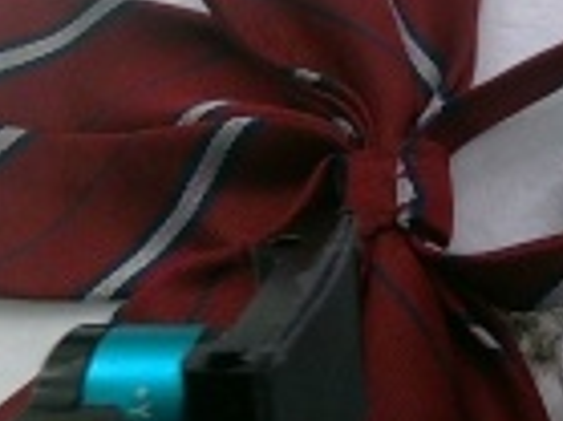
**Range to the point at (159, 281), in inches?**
6.1 in.

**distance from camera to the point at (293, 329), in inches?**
3.1 in.

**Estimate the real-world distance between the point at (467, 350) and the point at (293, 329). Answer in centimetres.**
5.6 cm.

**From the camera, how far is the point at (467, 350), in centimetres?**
12.8 cm.

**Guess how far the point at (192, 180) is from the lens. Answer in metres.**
0.162 m.

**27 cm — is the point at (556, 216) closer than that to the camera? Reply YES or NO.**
YES.

